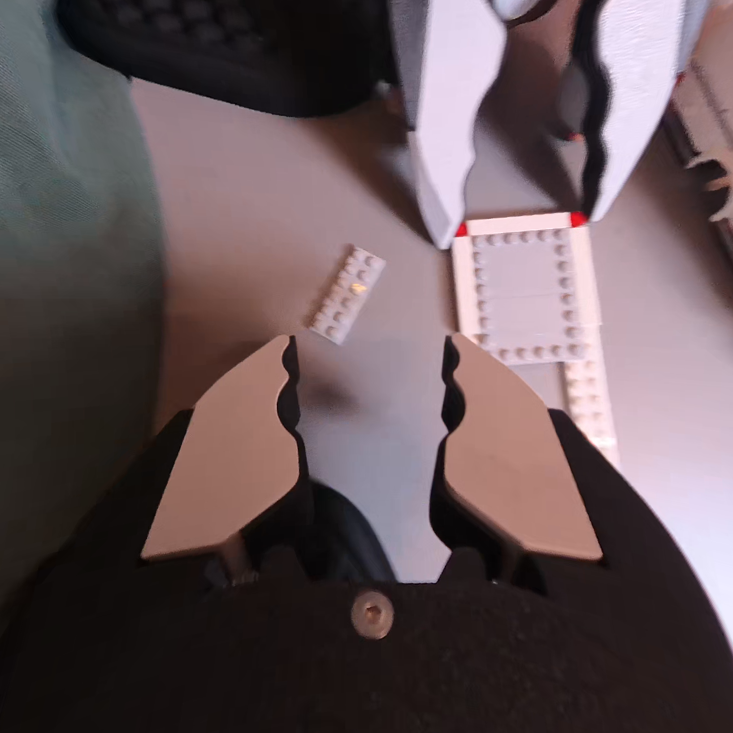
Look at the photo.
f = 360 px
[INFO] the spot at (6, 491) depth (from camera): 12.0 cm
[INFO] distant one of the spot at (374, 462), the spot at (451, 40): The spot at (374, 462)
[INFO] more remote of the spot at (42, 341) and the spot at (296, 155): The spot at (296, 155)
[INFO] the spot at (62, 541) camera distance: 15.1 cm
